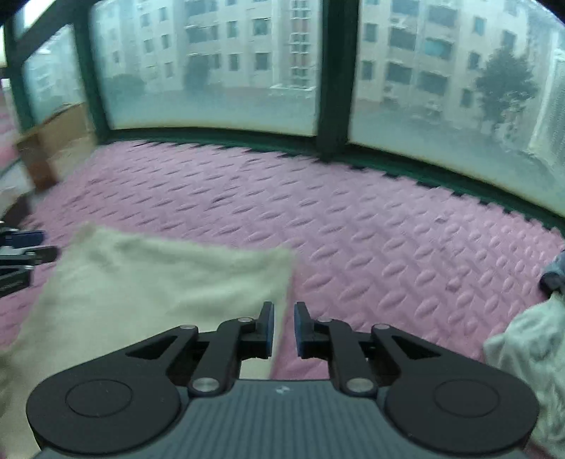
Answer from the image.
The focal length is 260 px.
Is it the case that point (465, 243) is closer to the camera than point (254, 349)? (yes/no) no
At what distance from the camera does point (180, 256) appear? Reply in plain English. 0.267m.
In this picture, how far from the camera is point (348, 141)? Reply in plain English. It's 0.418m away.
